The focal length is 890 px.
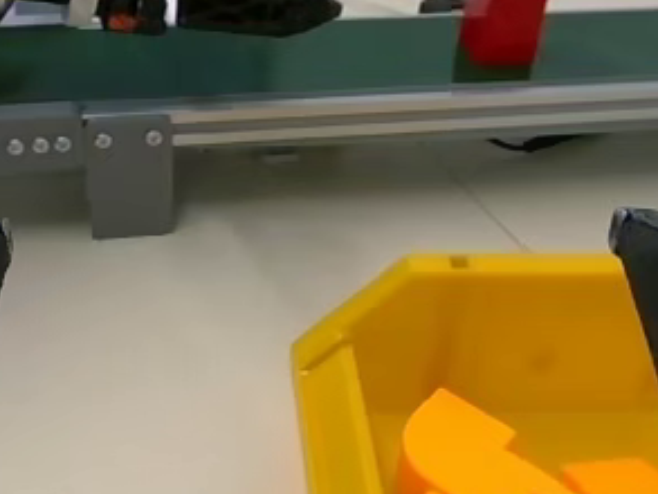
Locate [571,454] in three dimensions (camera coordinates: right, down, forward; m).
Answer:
(0.088, 0.076, 0.346)

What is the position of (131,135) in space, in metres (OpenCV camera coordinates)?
(-0.092, -0.052, 0.401)

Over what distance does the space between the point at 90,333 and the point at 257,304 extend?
7.6 cm

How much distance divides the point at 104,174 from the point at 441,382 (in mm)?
182

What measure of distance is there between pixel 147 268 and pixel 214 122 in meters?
0.076

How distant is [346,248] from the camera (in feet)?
1.455

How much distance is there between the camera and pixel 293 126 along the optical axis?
42.3 centimetres

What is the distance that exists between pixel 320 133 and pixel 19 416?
19.0cm

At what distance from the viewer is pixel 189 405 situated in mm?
358

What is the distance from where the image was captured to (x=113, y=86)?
1.370ft

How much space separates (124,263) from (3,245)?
330 millimetres

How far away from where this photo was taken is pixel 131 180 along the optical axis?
41.4 cm

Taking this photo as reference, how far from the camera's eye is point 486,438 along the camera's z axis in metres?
0.312

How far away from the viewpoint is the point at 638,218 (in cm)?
10.3

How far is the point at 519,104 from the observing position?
447 millimetres

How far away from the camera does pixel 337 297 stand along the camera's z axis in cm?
41.5

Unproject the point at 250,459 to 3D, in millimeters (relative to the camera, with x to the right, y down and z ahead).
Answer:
(-30, 80, 341)

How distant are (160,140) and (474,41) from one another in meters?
0.176
